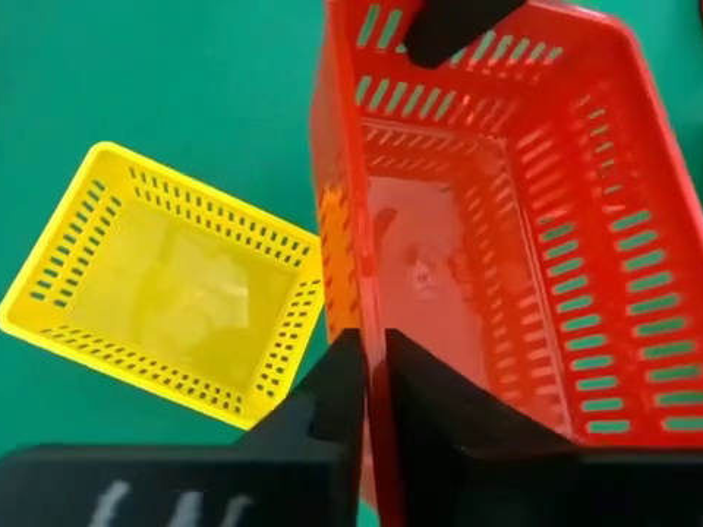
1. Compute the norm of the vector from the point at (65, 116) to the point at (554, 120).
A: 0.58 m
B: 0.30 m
B
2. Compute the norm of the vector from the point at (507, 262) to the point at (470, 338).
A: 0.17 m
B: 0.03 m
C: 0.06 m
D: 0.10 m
B
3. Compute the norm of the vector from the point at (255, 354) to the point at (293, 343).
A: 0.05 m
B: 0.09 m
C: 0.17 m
A
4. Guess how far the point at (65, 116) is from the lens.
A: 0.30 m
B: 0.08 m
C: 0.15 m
A
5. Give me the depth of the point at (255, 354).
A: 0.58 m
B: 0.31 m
B
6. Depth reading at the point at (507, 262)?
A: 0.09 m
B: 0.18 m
B
